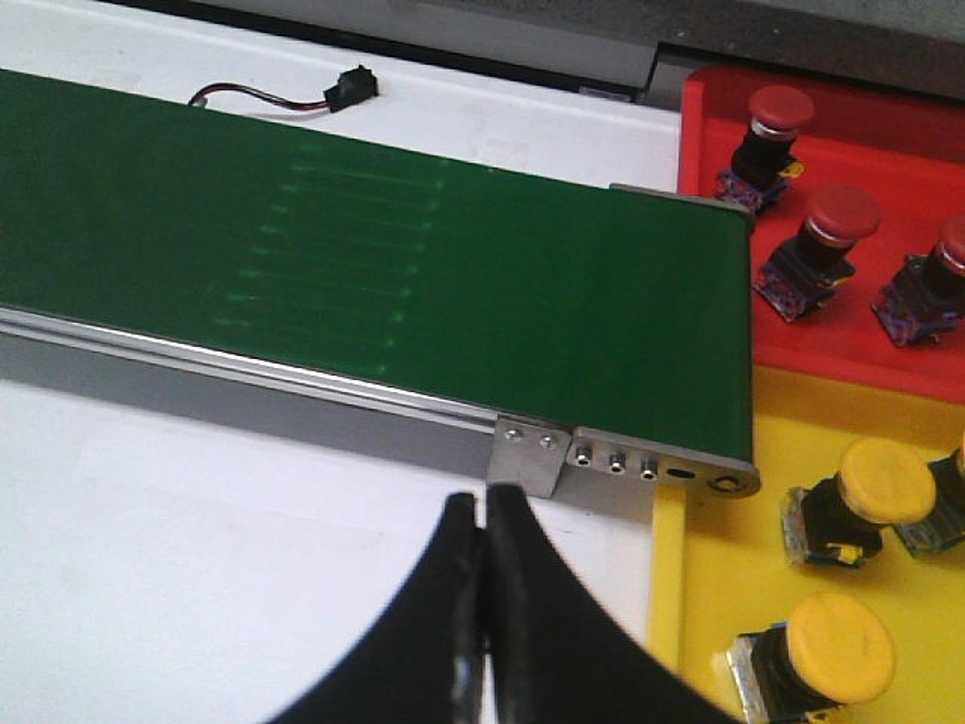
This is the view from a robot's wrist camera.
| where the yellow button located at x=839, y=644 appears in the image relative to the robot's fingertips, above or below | Below. |
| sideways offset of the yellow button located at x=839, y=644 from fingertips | 0.12 m to the right. |
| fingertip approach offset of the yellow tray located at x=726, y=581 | 0.19 m. |
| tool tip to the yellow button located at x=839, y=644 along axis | 0.11 m. |
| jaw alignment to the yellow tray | 0.11 m to the right, then 0.15 m down. |
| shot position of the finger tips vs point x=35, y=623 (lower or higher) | Higher. |
